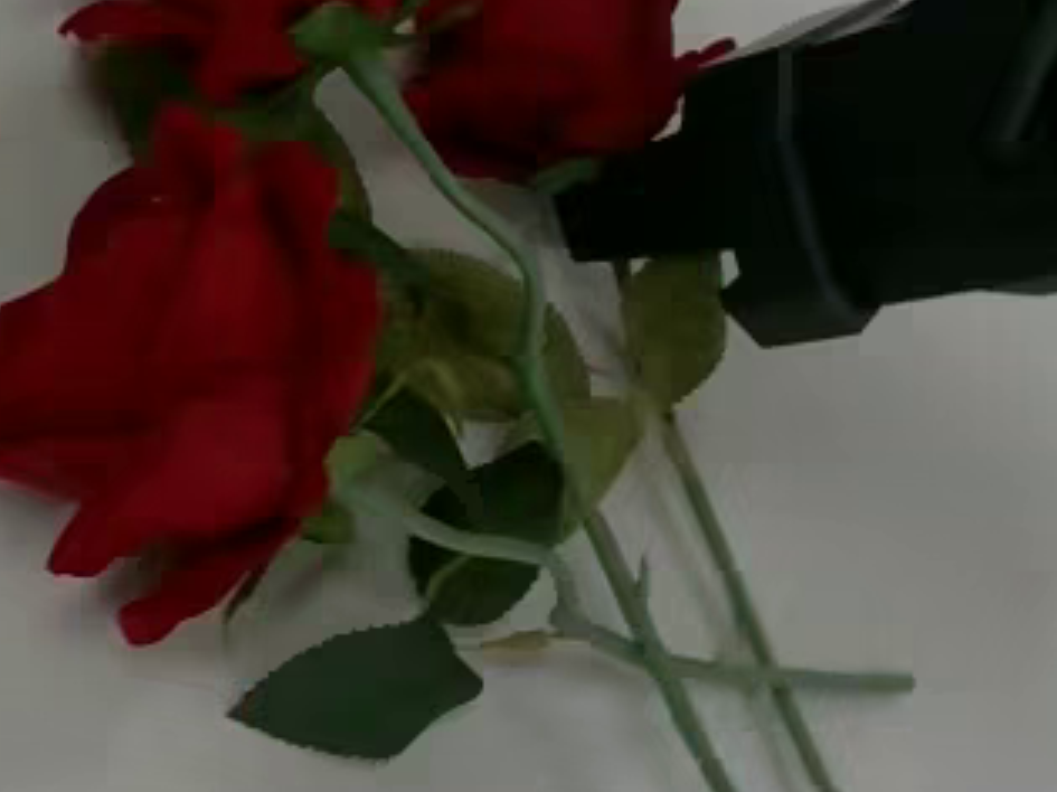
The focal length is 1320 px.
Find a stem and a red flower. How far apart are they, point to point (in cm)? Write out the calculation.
Stem: pixel (679, 458), depth ~ 37.5 cm
Red flower: pixel (199, 350), depth ~ 21.5 cm
Difference across the image ~ 12.0 cm
Depth difference = 37.5 - 21.5 = 16.0 cm
Distance = sqrt(difference across the image**2 + depth difference**2) = sqrt(12.0**2 + 16.0**2) = 20.0 cm
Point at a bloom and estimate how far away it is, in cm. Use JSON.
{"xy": [525, 55], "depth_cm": 30.2}
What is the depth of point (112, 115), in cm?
29.8
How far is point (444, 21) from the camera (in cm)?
30.1
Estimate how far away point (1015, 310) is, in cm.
52.0
